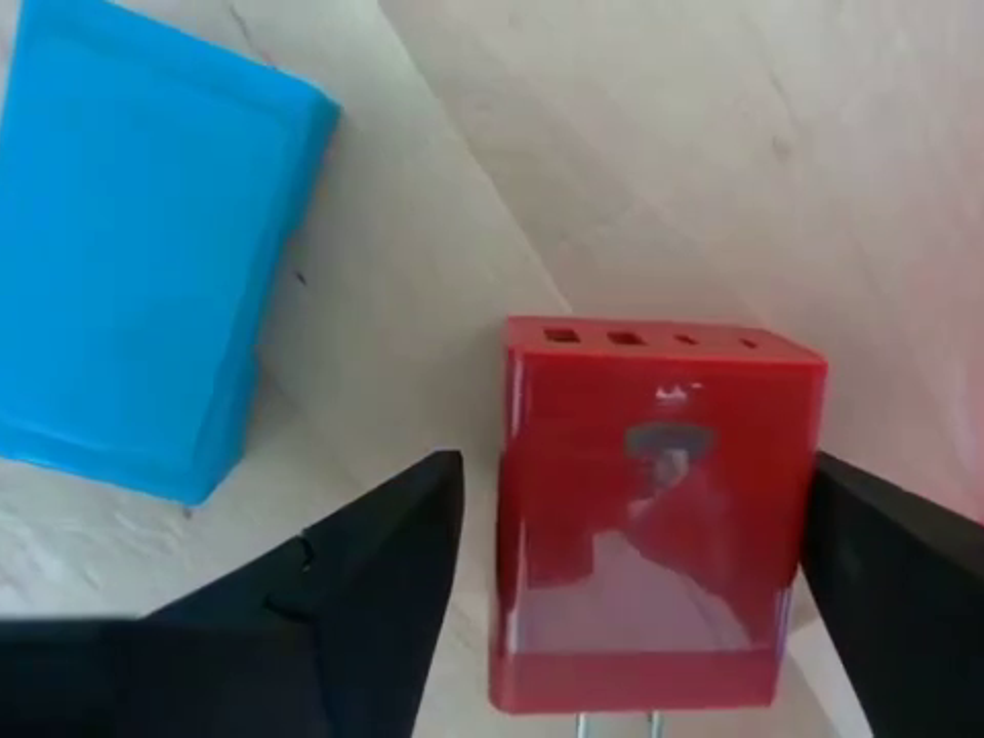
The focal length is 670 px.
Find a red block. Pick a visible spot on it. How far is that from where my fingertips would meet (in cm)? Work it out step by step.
Where the fingertips would meet: pixel (635, 479), depth ≈ 10.9 cm
Red block: pixel (657, 493), depth ≈ 9.2 cm
Ahead = object depth − fingertip depth = 9.2 − 10.9 = -1.7 cm
Right of the fingertips ≈ 0.1 cm
Down from the fingertips ≈ -0.1 cm
Straight-line distance = √(ahead² + right² + down²) = √((-1.7)² + 0.1² + (-0.1)²) = 1.7 cm
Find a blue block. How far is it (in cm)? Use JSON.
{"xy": [126, 255], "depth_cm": 8.6}
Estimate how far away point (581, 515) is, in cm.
9.2
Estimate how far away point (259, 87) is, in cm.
8.4
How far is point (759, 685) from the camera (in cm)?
10.1
